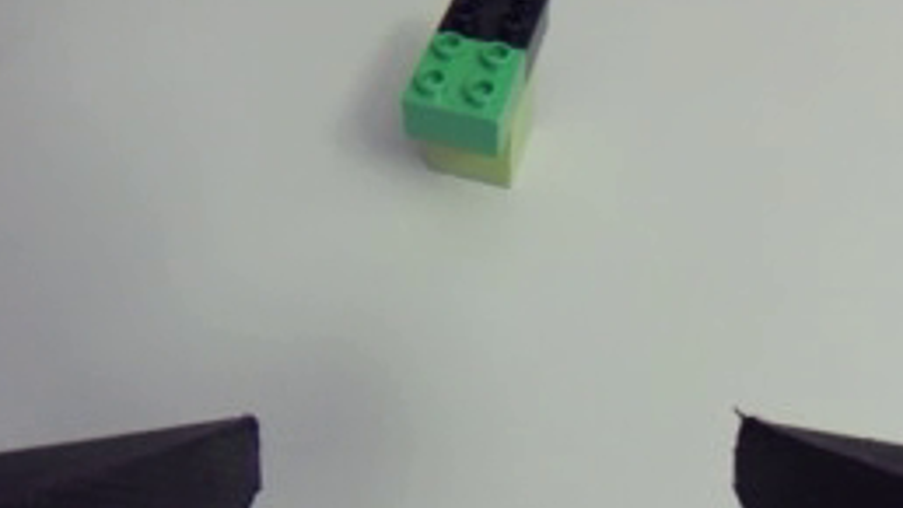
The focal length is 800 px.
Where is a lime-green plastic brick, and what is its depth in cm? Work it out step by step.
Location: (456, 99)
Edge pixels: (451, 145), (474, 39)
Size in pixels = sqrt((474 - 451)^2 + (145 - 39)^2) = 108 px
Real size ≈ 3.6 cm
Distance = focal length * real size / size in pixels = 800 * 3.6 / 108 = 26.7 cm
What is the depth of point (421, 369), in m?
0.256
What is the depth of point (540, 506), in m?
0.233
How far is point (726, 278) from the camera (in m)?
0.275
